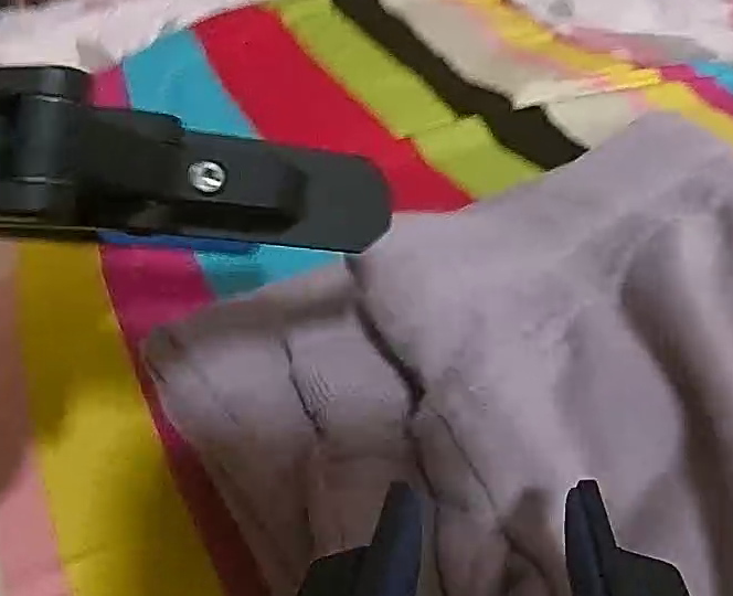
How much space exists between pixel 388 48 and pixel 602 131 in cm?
17.3

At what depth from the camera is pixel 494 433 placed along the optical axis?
0.576 ft

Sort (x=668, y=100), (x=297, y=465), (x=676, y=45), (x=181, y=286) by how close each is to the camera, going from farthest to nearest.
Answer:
(x=676, y=45), (x=668, y=100), (x=181, y=286), (x=297, y=465)

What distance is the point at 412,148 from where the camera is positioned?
334 mm

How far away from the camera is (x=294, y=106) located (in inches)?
15.23

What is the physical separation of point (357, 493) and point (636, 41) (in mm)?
819

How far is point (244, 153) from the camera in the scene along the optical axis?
0.182 meters

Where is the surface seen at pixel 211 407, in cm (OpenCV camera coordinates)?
(-4.9, 3.3, 21.0)

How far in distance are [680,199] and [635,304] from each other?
59mm

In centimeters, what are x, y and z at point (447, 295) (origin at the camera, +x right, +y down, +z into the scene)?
(2.6, -0.1, 21.7)

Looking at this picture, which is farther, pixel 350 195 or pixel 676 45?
pixel 676 45

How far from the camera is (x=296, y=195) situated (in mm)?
192

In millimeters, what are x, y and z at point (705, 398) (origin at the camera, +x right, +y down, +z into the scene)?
(94, 28, 173)

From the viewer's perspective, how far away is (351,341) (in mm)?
218

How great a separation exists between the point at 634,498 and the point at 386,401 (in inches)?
2.95

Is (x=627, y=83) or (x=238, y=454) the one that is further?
(x=627, y=83)

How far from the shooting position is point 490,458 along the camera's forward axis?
0.559ft

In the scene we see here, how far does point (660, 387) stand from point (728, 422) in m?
0.024

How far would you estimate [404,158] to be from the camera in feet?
1.072

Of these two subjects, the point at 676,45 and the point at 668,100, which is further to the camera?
the point at 676,45

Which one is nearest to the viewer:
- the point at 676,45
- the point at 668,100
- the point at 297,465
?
the point at 297,465

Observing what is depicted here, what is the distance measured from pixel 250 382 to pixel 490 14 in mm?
380

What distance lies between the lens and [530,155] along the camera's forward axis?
0.319 m
